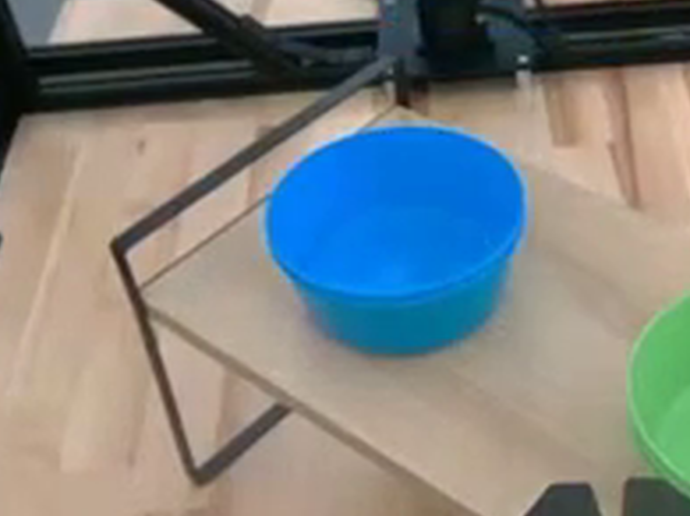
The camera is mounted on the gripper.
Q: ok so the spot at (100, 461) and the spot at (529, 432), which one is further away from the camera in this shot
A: spot at (100, 461)
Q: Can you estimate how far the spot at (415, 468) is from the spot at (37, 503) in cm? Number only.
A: 29.3
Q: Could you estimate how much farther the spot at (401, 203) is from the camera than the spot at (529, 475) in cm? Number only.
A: 11.4
